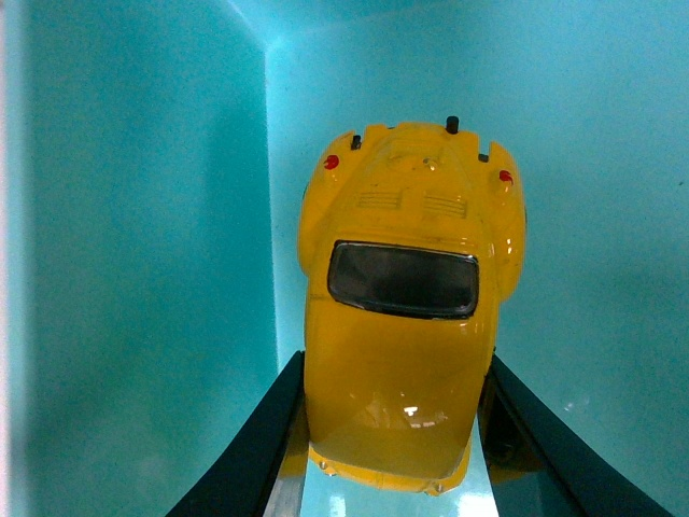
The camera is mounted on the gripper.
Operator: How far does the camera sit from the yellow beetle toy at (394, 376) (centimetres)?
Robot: That's 7.8 cm.
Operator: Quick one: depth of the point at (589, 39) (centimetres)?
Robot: Estimated at 14.4 cm.
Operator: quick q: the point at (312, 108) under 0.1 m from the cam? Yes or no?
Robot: No
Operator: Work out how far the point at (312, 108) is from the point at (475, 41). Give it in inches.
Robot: Around 2.5 in.
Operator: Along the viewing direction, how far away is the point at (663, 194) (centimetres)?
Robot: I'd say 13.7 cm.
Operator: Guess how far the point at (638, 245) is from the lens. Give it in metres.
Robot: About 0.138 m from the camera.
